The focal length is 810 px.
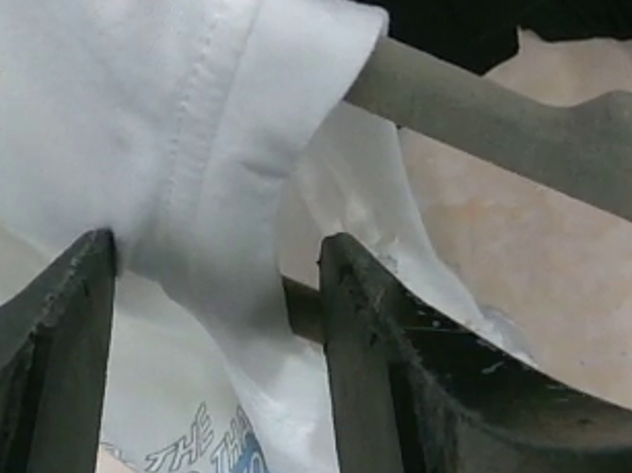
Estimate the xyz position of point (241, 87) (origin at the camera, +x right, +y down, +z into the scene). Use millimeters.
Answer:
(-12, -24, 127)

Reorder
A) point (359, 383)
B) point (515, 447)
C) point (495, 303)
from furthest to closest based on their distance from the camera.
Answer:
point (495, 303), point (359, 383), point (515, 447)

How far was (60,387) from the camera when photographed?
0.101 meters

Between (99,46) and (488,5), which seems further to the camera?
(488,5)

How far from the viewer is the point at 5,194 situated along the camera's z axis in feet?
0.525

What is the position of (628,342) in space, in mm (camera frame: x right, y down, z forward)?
(187, 62, 520)

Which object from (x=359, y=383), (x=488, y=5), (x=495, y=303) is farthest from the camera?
(x=495, y=303)

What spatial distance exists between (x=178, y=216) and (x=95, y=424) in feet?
0.129

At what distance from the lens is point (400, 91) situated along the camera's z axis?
0.131 metres

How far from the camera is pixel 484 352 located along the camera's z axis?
9.6cm

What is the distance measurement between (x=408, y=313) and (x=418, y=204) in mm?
432

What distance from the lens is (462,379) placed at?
88 mm

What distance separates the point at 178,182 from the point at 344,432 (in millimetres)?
51

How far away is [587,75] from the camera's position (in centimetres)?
54.6

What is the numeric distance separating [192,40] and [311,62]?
0.065 ft

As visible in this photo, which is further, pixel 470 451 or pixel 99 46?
pixel 99 46

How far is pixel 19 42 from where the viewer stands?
136mm

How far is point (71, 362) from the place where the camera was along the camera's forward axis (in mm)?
107

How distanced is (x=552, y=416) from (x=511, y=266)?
0.465 m

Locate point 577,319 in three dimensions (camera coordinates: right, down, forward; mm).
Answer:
(158, 49, 522)

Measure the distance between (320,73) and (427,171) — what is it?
0.422m

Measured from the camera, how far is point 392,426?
0.310 ft

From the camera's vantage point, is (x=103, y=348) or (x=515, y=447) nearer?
(x=515, y=447)
